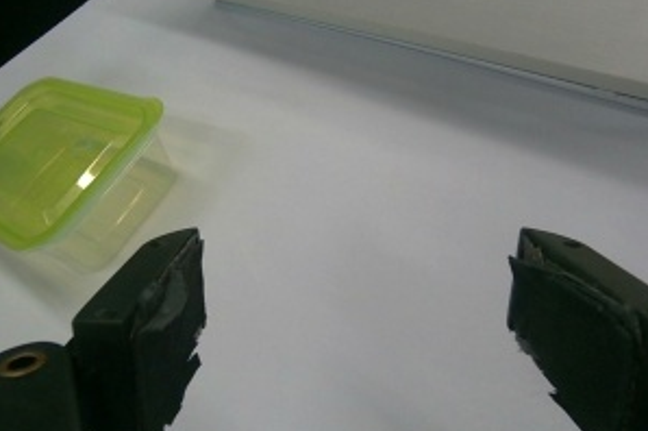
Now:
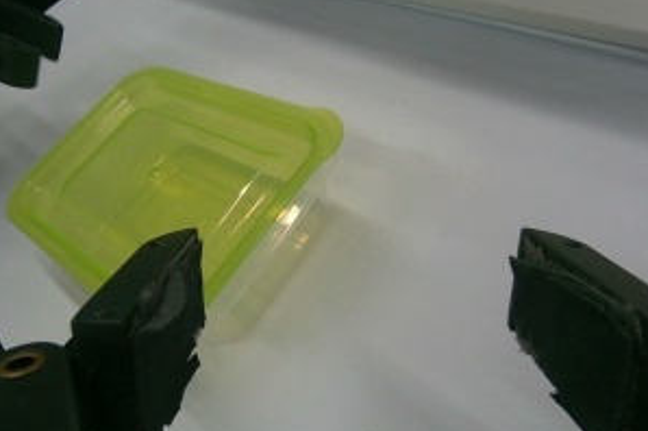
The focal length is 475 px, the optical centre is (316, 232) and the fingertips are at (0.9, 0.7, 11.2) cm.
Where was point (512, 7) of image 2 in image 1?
[476, 45]
